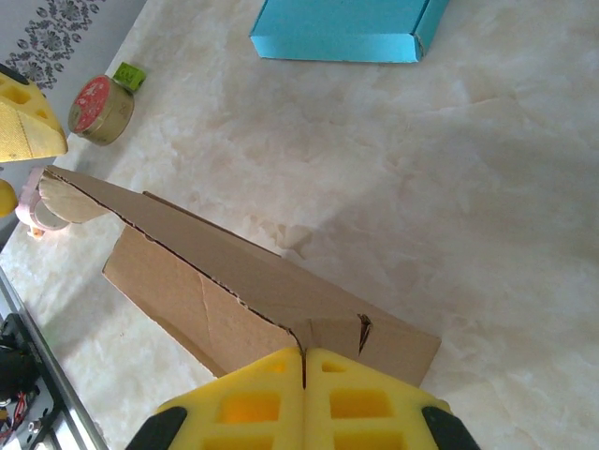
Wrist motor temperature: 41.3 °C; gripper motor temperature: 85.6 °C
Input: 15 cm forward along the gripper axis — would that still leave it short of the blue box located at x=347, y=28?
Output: Yes.
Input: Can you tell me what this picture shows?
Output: Yellow gripper fingers are at an open brown cardboard box on a pale marbled surface, with a blue box, a round tin with a red top and a few other items around it.
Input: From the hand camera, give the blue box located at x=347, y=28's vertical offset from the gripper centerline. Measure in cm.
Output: up 9.2
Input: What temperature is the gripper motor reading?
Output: The gripper motor is reading 85.6 °C.
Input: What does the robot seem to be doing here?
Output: Gripping a cardboard box flap
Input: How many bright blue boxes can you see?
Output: Just one
